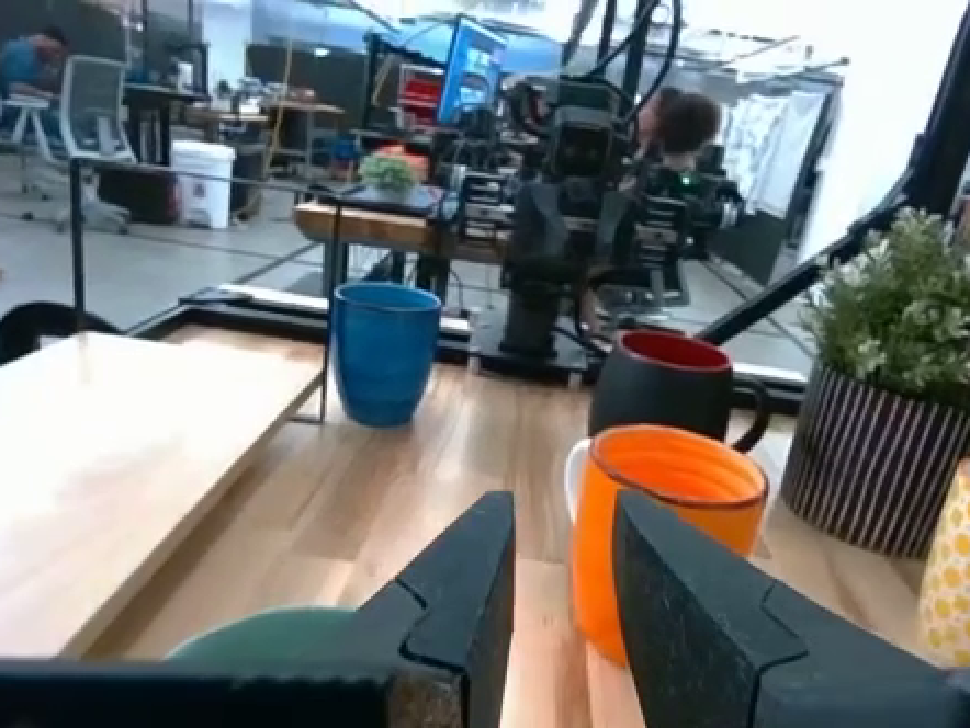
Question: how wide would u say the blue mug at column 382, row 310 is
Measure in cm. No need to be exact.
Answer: 8

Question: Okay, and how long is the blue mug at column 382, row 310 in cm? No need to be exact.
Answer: 12

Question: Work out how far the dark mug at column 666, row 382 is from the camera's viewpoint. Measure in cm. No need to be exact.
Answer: 48

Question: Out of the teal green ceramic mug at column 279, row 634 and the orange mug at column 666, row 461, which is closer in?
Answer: teal green ceramic mug

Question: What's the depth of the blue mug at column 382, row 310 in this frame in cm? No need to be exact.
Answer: 54

